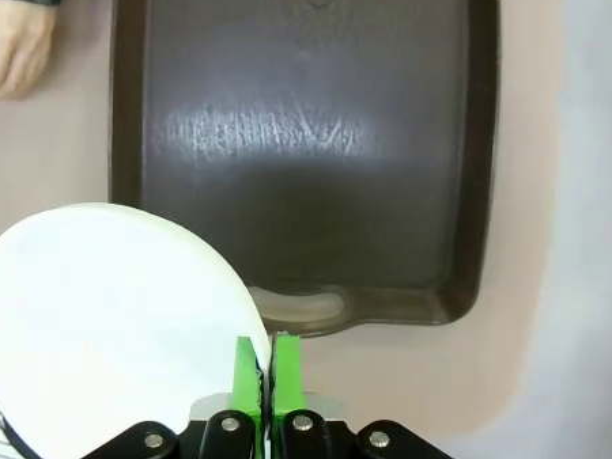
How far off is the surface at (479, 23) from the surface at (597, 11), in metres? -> approximately 1.160 m
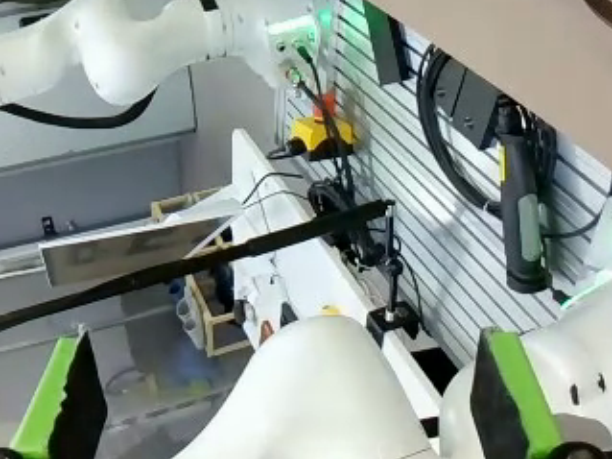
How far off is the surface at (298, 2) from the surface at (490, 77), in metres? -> approximately 0.630 m
